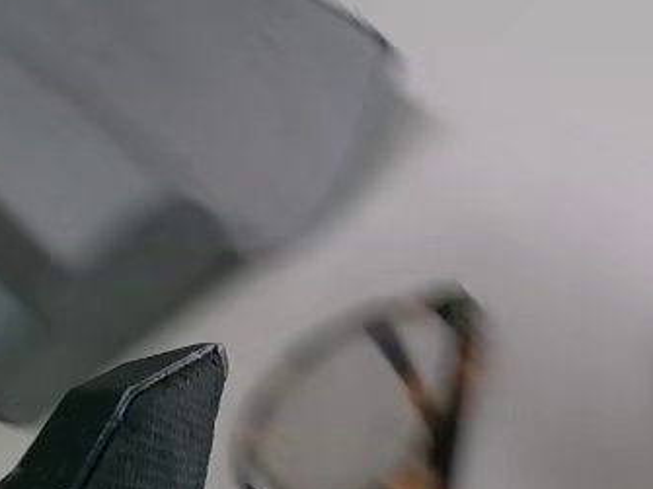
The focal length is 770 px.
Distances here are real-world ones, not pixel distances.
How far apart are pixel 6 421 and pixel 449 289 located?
0.11m

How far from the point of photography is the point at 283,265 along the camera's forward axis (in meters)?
0.20

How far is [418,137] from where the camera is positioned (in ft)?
0.75

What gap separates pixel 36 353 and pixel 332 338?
2.57 inches

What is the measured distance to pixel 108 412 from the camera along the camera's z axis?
0.07m

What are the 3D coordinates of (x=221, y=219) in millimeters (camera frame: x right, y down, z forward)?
(-27, -6, 211)

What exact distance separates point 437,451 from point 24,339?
93 millimetres

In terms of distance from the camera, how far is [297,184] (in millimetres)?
219

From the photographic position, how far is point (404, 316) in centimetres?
18.6

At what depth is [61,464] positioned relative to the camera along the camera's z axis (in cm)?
6.8

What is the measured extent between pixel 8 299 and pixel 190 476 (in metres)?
0.11

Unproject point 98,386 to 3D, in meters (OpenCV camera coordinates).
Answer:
(-0.023, 0.014, 0.079)

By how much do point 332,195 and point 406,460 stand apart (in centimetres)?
8.5

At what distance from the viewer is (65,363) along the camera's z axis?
7.07 inches

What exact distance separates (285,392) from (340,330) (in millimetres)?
21

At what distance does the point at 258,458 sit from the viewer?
163 millimetres

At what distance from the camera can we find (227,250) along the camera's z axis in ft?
0.67

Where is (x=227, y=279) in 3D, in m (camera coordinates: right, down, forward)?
(-0.025, 0.009, 0.199)
